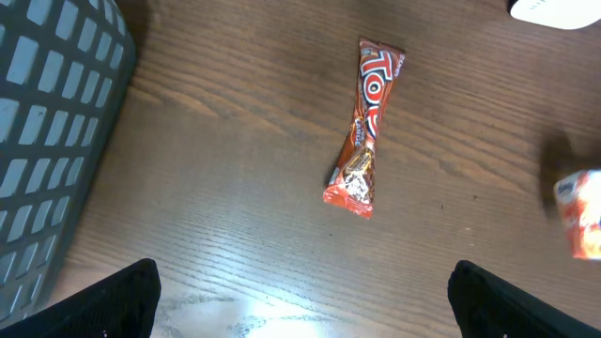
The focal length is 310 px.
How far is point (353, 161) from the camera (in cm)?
30.5
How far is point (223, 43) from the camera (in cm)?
32.0
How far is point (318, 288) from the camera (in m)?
0.327
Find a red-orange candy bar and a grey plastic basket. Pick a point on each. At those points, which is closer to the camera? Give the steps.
Red-orange candy bar: pixel (349, 191), depth ≈ 30.3 cm
Grey plastic basket: pixel (68, 54), depth ≈ 20.4 cm
Compare the depths: 20.4 < 30.3
Closer: grey plastic basket
